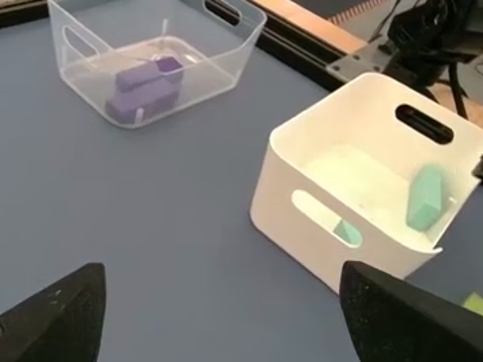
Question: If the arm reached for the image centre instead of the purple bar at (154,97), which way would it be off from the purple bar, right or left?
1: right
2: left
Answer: 1

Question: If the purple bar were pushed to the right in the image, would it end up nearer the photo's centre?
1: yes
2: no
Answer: 1

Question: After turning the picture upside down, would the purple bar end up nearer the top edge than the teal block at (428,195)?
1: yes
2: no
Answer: 2

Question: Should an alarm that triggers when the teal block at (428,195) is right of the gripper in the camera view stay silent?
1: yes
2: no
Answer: 2

